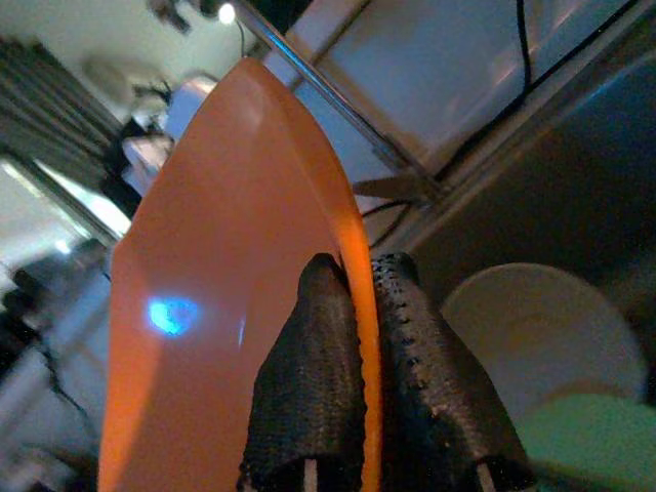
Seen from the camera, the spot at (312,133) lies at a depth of 10.2 cm.
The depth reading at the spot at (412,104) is 47.3 cm.
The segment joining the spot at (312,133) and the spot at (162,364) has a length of 16.7 cm.
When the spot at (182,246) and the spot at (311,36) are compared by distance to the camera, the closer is the spot at (182,246).
